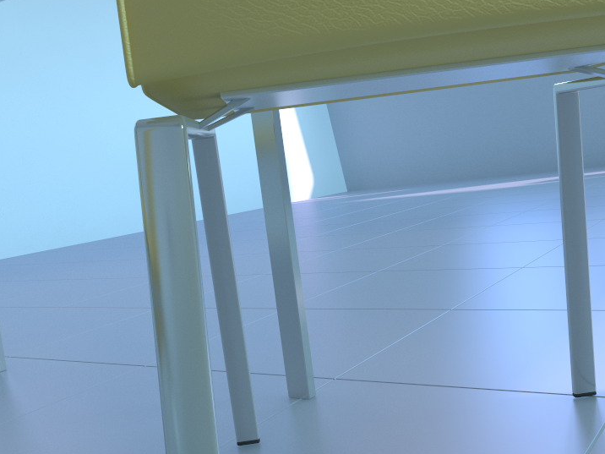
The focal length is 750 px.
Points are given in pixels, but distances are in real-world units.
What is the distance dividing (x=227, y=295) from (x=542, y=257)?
3.75 ft

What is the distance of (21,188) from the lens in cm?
380

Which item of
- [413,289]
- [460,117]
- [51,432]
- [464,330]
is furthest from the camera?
[460,117]

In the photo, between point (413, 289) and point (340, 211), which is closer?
point (413, 289)

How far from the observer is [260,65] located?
377mm

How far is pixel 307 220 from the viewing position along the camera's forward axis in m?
3.67

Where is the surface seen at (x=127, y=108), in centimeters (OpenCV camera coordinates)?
(-101, -68, 436)

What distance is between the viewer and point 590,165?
5.03 m

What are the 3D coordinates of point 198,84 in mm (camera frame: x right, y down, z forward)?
(-53, -74, 388)

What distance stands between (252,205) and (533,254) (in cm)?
354

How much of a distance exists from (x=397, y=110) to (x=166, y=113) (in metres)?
1.95

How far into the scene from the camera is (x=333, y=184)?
235 inches

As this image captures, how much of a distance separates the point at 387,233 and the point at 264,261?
0.53m

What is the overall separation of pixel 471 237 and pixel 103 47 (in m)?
2.83

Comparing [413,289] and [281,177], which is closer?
[281,177]

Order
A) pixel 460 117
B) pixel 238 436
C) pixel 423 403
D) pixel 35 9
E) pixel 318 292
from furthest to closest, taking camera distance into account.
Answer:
pixel 460 117 > pixel 35 9 > pixel 318 292 > pixel 423 403 > pixel 238 436

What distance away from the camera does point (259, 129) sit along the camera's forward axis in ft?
2.90

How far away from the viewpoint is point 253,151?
5.22m

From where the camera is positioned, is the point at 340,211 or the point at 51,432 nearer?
the point at 51,432

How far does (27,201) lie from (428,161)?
3.02 m

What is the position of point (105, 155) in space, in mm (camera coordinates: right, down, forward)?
(-1106, -397, 4218)

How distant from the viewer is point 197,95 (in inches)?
17.5

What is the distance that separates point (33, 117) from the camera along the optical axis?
3875 millimetres
